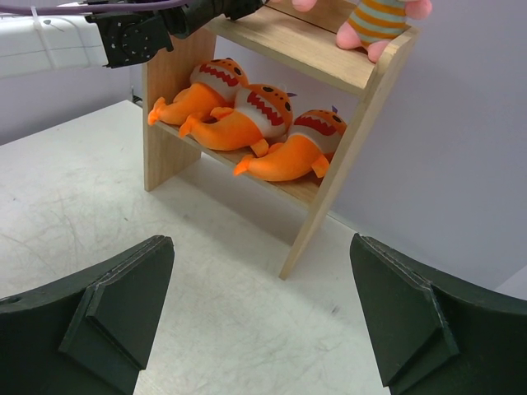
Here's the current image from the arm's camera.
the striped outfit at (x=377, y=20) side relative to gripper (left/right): right
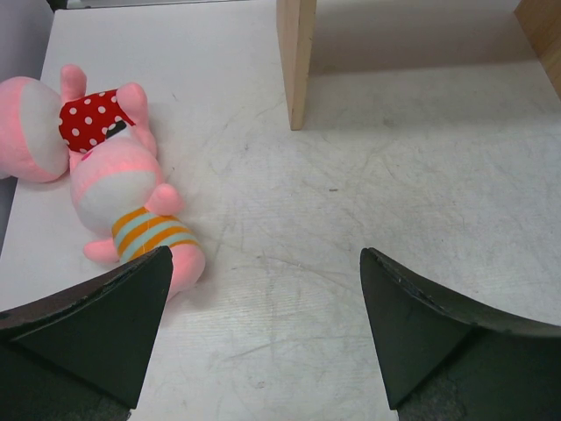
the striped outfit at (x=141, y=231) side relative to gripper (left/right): left
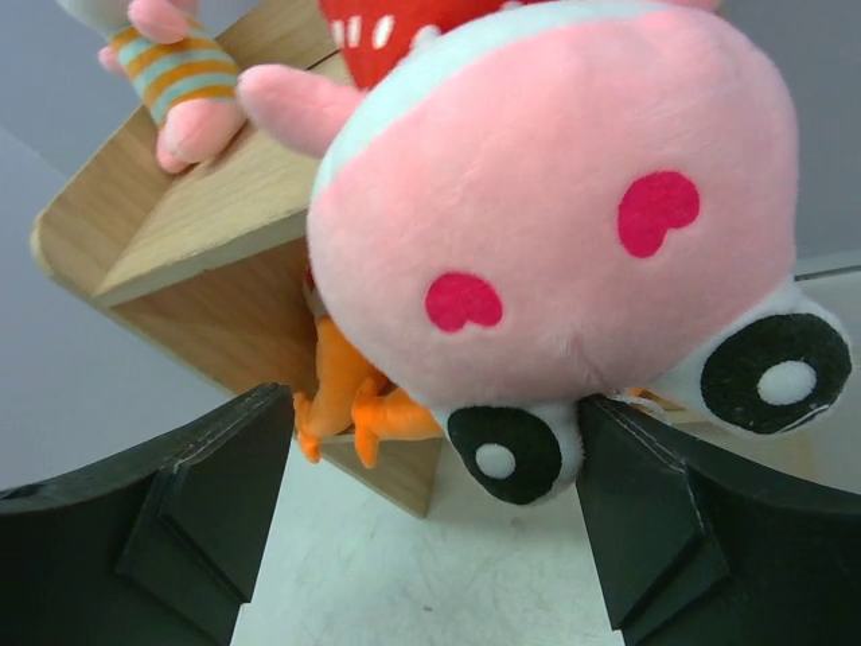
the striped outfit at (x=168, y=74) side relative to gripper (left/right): left
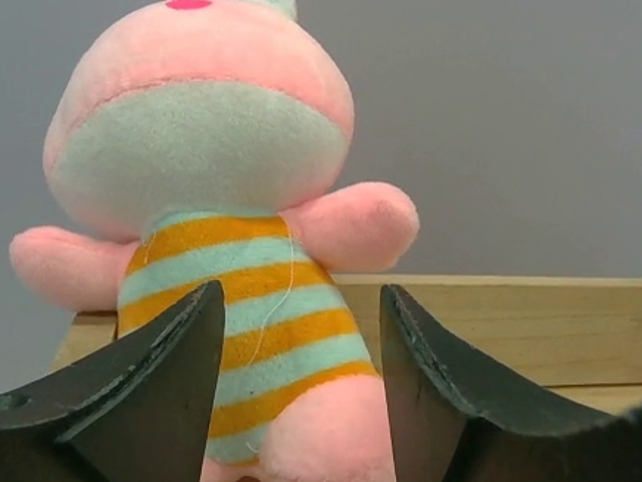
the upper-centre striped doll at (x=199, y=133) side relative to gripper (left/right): left
